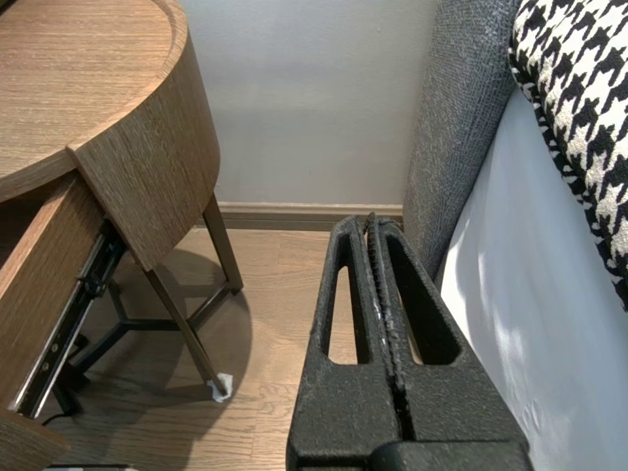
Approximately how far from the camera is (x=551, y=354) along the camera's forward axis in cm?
25.8

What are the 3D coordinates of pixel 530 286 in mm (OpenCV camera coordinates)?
(144, 34, 285)

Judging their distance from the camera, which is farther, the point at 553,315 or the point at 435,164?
the point at 435,164

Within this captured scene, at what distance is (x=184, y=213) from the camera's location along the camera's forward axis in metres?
0.430

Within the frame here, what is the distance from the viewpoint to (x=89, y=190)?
1.111 feet

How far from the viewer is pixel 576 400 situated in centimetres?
23.3

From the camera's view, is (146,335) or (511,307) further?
(146,335)

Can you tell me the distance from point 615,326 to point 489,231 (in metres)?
0.168

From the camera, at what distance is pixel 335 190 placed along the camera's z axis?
2.929ft

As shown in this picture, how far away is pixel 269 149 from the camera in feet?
2.698

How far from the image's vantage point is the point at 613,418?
204 mm

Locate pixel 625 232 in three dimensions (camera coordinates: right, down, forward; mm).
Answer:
(114, -1, 157)

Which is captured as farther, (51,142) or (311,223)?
(311,223)

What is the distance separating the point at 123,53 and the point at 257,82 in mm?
362

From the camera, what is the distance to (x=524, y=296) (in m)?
0.294

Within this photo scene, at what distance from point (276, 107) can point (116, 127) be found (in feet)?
1.511

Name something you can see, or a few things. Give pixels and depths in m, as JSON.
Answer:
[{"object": "bed", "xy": [536, 339], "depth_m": 0.276}]

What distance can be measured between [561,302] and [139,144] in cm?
31.8
